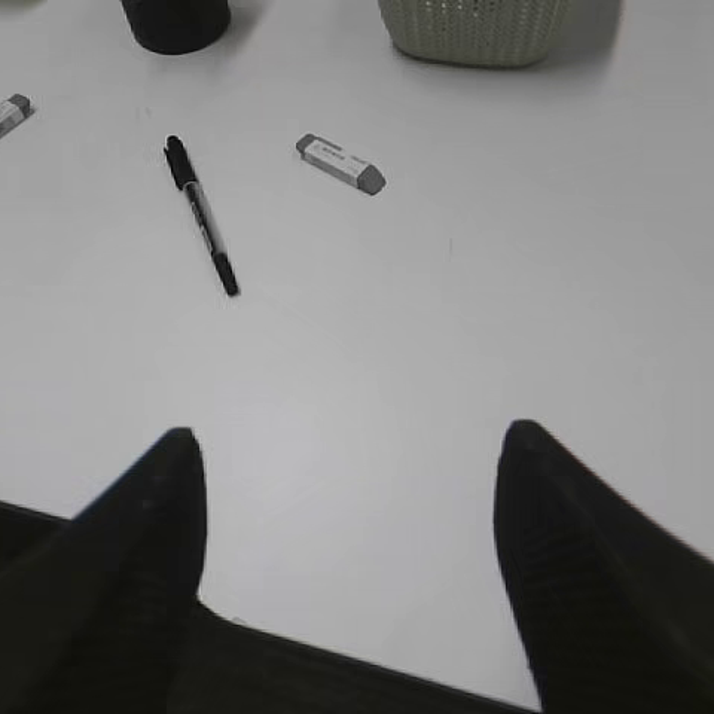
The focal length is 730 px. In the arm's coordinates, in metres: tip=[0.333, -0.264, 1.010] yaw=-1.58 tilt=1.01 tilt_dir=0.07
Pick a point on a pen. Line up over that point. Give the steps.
Pen: pixel (204, 216)
Where the gripper would land: (407, 681)
Offset right in the image ≈ -0.111 m
Offset up in the image ≈ 0.264 m
Image right, in the arm's axes = (cos(yaw), sin(yaw)) = (cos(-1.58), sin(-1.58)) = (-0.009, -1.000)
Image up, in the arm's axes = (-sin(yaw), cos(yaw)) = (1.000, -0.009)
Move = offset right × image right + offset up × image up = -0.111 × (-0.009, -1.000) + 0.264 × (1.000, -0.009) = (0.265, 0.109) m
New position = tip + move = (0.333, -0.264) + (0.265, 0.109) = (0.598, -0.155) m
Distance to move = √(0.265² + 0.109²) = 0.287 m
Lined up before moving (within 0.02 m)? 0.287 ≥ 0.02, so no
